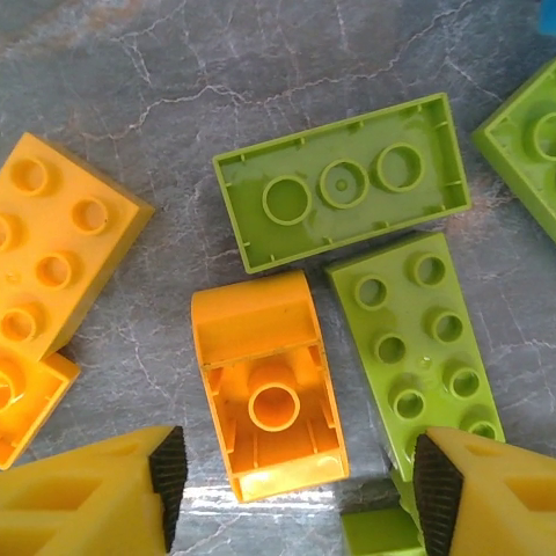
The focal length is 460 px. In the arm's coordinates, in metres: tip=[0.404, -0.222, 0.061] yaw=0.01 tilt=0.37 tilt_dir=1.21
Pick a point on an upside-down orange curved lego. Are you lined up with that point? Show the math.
Upside-down orange curved lego: at (265, 400)
Where the gripper would land: (288, 402)
Gap right in the picture ~ -0.005 m
Gap up in the picture ~ 0.000 m
Picture right, in the arm's axes = (cos(yaw), sin(yaw)) = (cos(0.01), sin(0.01)) = (1.000, 0.010)
Picture up, in the arm's axes = (-sin(yaw), cos(yaw)) = (-0.010, 1.000)
Move = gap right * picture right + gap up * picture up = -0.005 * (1.000, 0.010) + 0.000 * (-0.010, 1.000) = (-0.005, 0.000) m
Goal = tip + move = (0.404, -0.222) + (-0.005, 0.000) = (0.399, -0.222) m
Length of the move = sqrt((-0.005)**2 + 0.000**2) = 0.005 m
Lined up (within 0.02 m)? 0.005 < 0.02, so yes
